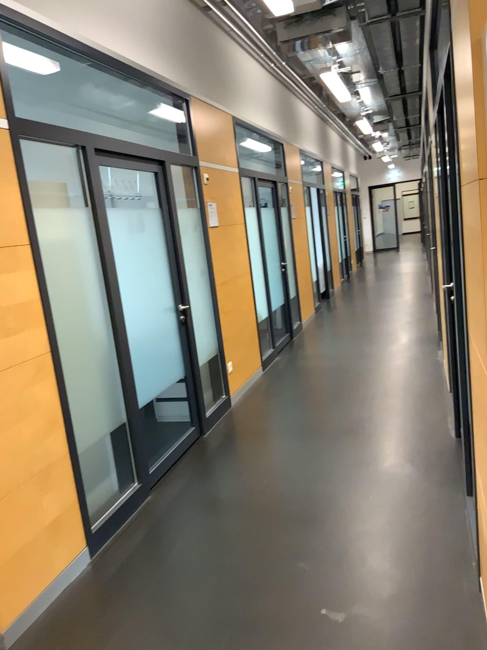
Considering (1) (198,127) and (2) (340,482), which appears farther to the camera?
(1) (198,127)

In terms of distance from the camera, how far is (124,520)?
117 inches

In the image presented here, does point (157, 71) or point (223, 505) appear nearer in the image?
point (223, 505)

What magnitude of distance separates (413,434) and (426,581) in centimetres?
151

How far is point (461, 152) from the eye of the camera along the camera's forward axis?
1840mm

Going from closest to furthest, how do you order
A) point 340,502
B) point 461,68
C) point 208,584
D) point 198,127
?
1. point 461,68
2. point 208,584
3. point 340,502
4. point 198,127

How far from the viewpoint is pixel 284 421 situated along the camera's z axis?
4.22 meters

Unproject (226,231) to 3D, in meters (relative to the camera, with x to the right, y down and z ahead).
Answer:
(-0.15, -0.77, 4.78)

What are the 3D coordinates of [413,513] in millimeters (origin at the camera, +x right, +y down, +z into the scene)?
(864, 984, 2730)

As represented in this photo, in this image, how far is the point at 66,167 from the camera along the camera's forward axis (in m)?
2.89

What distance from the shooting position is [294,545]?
2580 mm

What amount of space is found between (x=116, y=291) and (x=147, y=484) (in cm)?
120

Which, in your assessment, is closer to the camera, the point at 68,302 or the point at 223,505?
the point at 68,302

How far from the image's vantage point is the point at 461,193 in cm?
198

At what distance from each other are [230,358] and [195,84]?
7.66 ft

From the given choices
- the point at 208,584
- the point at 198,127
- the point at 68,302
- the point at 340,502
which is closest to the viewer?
the point at 208,584

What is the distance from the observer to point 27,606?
229 centimetres

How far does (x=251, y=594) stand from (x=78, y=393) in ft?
4.20

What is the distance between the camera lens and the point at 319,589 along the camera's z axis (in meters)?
2.27

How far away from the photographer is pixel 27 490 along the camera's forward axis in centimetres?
231

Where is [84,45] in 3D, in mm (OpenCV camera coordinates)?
(-862, -1478, 2939)

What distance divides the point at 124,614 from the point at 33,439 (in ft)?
2.72

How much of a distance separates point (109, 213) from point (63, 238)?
1.42 feet
